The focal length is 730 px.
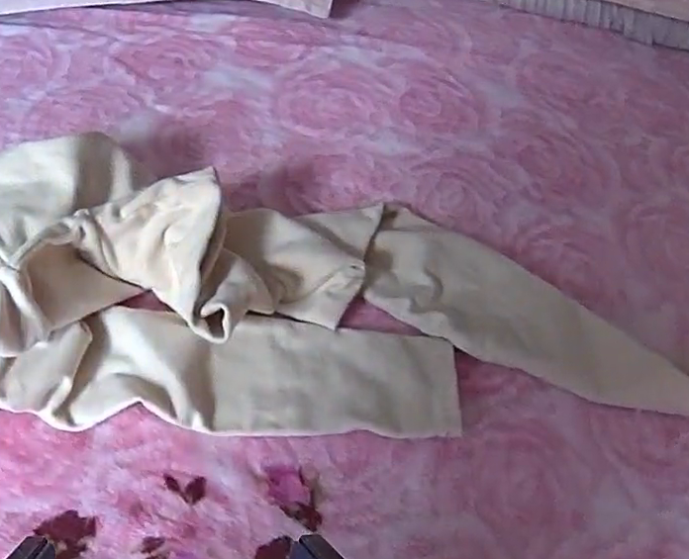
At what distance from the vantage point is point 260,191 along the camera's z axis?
2.114 ft

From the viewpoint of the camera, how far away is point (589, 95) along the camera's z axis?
0.76 meters

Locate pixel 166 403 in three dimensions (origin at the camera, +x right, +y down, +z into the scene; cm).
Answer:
(-12.4, 8.7, 50.1)

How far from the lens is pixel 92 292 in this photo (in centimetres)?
54.3

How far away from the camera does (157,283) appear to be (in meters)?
0.53

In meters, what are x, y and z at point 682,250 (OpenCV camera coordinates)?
(0.314, -0.034, 0.630)

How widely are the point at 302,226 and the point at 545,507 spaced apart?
28.2cm

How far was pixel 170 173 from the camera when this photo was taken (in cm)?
65.4

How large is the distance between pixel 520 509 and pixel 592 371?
0.13 meters

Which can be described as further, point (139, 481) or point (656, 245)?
point (656, 245)

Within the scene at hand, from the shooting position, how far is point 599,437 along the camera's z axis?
510 millimetres

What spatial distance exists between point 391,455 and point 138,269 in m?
0.23

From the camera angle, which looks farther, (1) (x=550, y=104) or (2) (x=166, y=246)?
(1) (x=550, y=104)

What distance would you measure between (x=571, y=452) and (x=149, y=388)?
0.31 metres

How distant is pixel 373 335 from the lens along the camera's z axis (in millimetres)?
556

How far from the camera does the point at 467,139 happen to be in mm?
705

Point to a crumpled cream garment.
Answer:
[168, 304]
